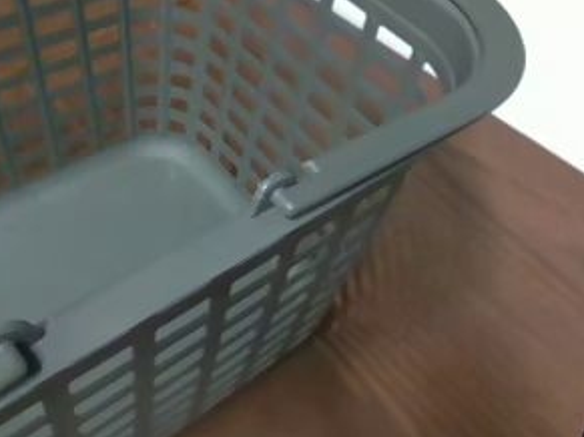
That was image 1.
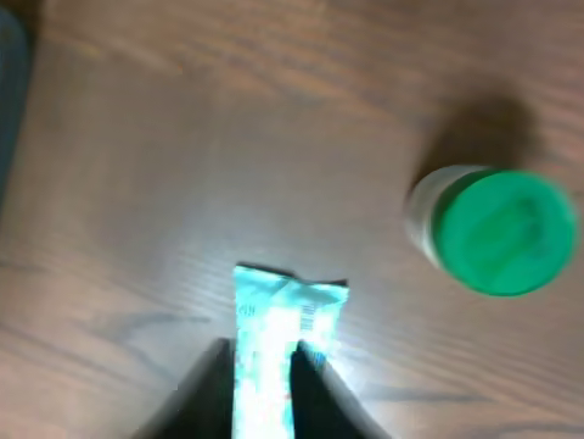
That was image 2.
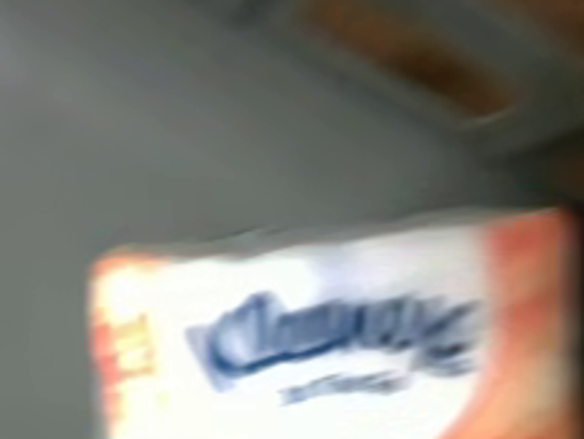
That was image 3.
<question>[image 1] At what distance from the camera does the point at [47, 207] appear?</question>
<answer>About 50.1 centimetres.</answer>
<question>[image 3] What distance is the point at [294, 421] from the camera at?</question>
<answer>About 9.1 centimetres.</answer>
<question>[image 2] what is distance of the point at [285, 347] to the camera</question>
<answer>About 31.7 centimetres.</answer>
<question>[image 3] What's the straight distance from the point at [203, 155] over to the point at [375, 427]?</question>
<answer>About 5.0 centimetres.</answer>
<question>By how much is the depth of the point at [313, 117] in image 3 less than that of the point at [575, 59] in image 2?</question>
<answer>14.6 centimetres.</answer>
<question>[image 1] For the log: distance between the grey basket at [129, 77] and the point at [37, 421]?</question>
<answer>About 32.9 centimetres.</answer>
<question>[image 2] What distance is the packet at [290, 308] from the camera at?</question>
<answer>About 31.1 centimetres.</answer>
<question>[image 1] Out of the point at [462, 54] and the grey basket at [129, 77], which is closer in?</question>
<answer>The point at [462, 54].</answer>
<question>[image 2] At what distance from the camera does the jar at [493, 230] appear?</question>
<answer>About 21.2 centimetres.</answer>
